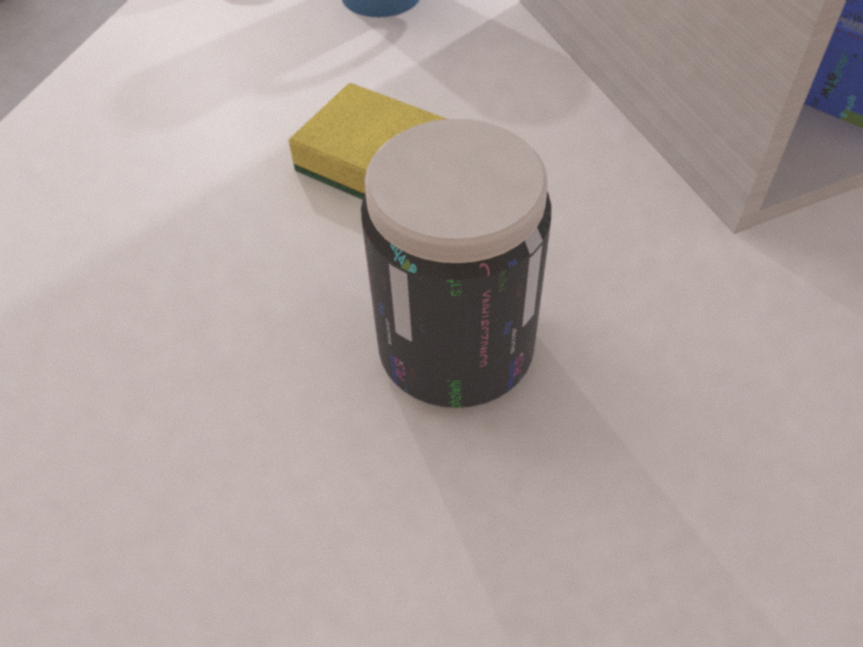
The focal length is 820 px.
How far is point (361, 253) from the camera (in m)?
0.52
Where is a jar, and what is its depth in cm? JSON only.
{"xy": [456, 259], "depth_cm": 34.9}
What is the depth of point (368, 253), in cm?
38.2
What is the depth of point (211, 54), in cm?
65.0
